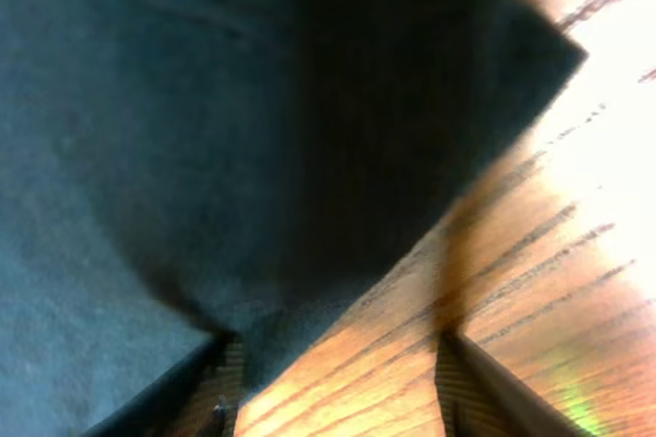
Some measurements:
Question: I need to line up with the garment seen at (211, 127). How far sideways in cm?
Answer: 1.8 cm left

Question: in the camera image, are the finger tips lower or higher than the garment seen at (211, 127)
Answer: lower

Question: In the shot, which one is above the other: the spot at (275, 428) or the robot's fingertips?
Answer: the robot's fingertips

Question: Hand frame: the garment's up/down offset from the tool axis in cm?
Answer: 5.5 cm up

